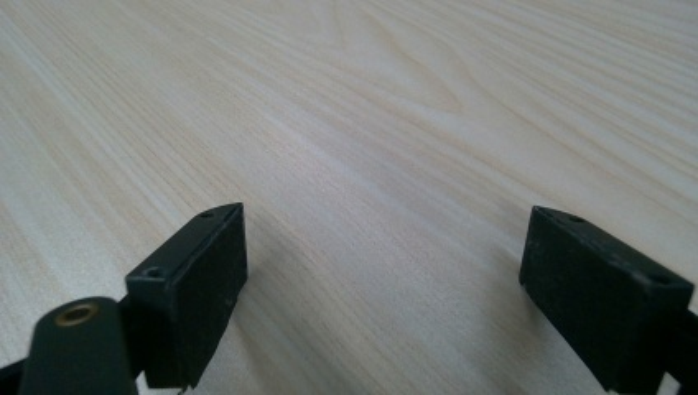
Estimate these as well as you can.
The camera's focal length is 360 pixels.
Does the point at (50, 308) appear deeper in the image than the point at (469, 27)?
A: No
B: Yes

A

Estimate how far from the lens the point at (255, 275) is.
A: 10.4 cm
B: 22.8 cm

A

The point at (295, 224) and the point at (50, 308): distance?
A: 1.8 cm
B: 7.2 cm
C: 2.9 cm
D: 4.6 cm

B

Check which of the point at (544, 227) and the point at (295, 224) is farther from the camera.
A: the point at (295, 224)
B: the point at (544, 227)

A

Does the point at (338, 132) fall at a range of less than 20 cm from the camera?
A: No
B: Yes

B

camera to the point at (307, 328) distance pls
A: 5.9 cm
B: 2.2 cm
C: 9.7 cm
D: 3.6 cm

C

